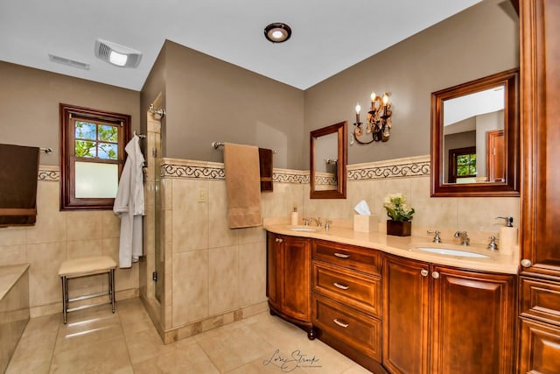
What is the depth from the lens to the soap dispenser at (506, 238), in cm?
146.2
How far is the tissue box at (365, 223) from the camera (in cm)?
216.0
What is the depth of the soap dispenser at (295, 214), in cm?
278.3
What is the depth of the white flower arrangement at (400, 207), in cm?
197.0
